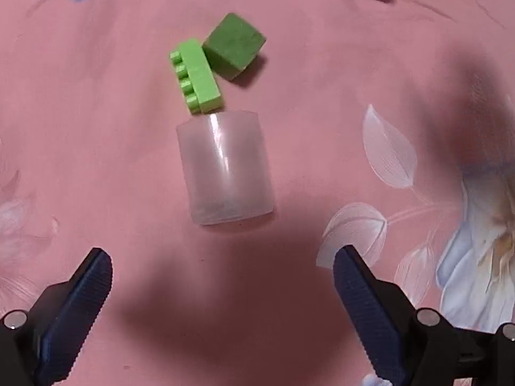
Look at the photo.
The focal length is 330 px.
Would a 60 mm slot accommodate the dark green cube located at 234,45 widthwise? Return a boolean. true
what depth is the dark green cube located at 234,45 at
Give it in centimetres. about 18.7 cm
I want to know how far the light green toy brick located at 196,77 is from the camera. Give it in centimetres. about 19.0 cm
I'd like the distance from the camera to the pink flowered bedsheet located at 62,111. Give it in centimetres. about 18.6 cm
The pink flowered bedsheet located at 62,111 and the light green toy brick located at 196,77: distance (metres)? about 0.088 m
